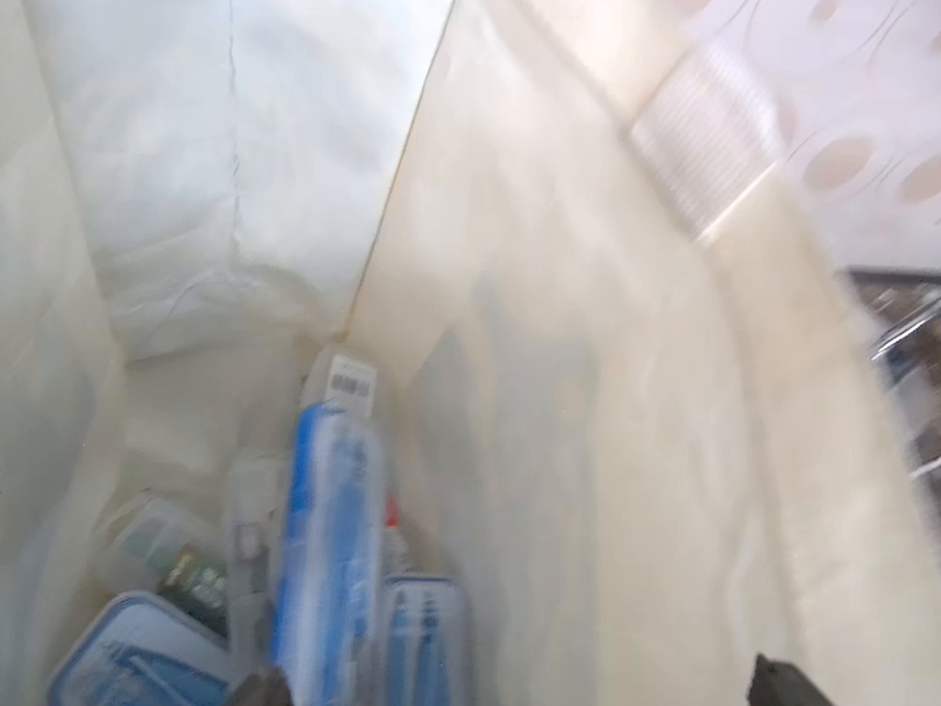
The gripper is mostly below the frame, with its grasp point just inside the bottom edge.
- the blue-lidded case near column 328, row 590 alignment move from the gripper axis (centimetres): left by 7.9 / down by 10.9
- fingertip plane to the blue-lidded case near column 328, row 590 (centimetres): 12.3
